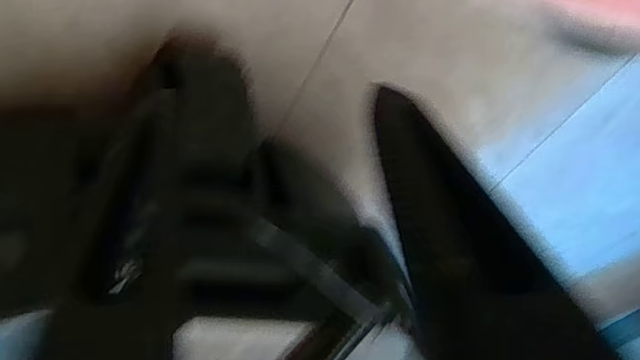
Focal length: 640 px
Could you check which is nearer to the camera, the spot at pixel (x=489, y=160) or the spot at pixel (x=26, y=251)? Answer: The spot at pixel (x=26, y=251).
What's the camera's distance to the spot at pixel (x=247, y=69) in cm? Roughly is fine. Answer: Approximately 56 centimeters.
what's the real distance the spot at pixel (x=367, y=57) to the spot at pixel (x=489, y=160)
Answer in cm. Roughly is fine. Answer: Approximately 26 centimeters.
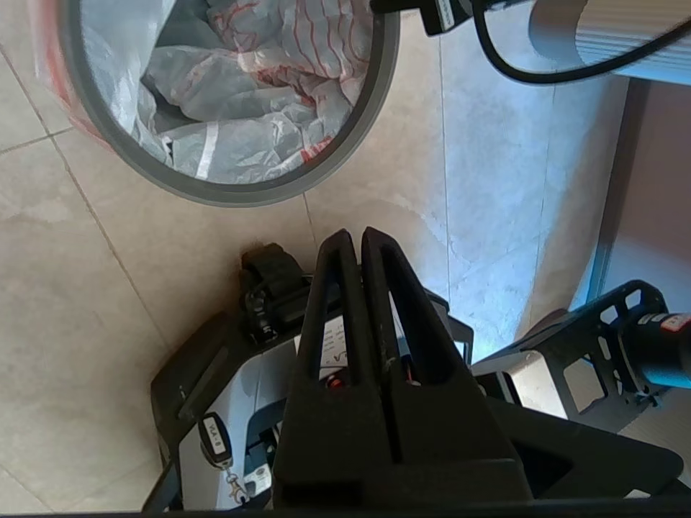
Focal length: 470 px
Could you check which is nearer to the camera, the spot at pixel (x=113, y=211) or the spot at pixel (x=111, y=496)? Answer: The spot at pixel (x=113, y=211).
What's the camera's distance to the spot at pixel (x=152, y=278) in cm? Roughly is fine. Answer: Approximately 70 centimeters.
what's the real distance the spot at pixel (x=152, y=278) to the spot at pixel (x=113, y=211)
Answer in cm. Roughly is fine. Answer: Approximately 12 centimeters.
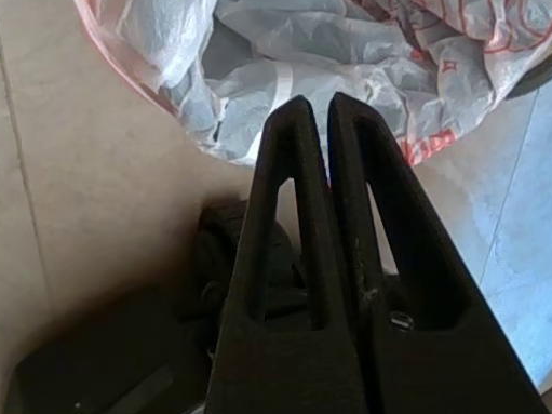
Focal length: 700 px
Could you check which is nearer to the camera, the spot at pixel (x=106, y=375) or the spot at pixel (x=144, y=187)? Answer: The spot at pixel (x=106, y=375).
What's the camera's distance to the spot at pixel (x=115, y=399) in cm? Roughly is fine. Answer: Approximately 58 centimeters.
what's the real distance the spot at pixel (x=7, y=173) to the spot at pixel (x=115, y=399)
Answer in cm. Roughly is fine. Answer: Approximately 23 centimeters.
